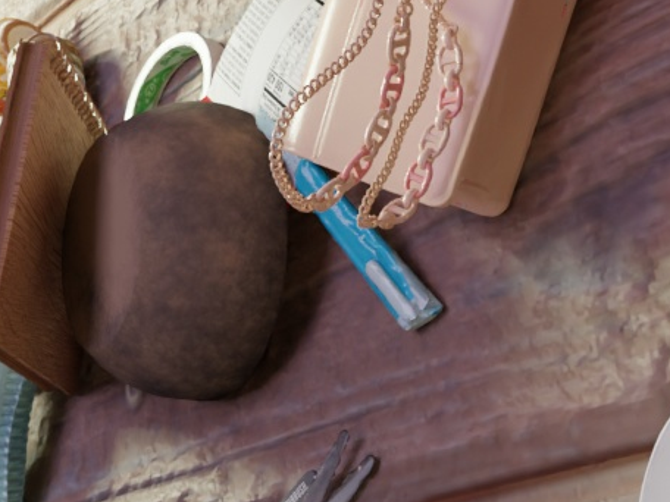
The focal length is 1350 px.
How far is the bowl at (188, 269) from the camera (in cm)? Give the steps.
Endpoints: (175, 103), (175, 398)
Actual span ≈ 15.9 cm
Span in pixels = 398 - 103 = 295 px
Distance from the camera = focal length * actual span / span in pixels = 1350 * 15.9 / 295 = 72.8 cm
